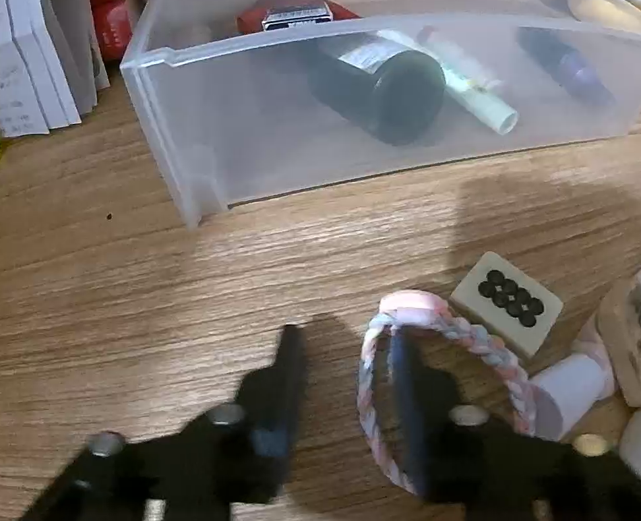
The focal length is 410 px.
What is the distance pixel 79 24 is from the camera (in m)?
0.19

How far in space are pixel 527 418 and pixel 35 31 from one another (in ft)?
0.90

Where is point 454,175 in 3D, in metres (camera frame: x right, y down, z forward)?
(0.060, -0.038, 0.172)

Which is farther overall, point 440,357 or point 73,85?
point 73,85

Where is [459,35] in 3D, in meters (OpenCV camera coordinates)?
(0.046, -0.075, 0.115)

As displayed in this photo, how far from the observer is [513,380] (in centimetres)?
10.2

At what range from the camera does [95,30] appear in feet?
0.69

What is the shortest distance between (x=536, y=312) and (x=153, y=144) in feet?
0.45

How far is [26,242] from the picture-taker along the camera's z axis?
16.4 cm

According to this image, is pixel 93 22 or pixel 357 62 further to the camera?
pixel 93 22

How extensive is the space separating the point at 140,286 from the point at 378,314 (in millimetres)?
92

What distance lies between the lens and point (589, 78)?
142 mm

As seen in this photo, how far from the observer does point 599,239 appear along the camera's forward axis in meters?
0.15

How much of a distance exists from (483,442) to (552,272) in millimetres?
99

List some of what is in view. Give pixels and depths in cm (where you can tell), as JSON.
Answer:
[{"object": "pink-and-blue braided rope ring", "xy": [442, 338]}, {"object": "dark bottle", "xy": [383, 88], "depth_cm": 13.0}, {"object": "domino-like tile", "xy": [508, 302], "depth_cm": 11.8}, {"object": "clear plastic bin", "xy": [192, 121]}]

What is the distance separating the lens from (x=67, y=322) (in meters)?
0.14

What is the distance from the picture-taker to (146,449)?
0.229 ft

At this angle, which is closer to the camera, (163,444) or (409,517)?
(163,444)
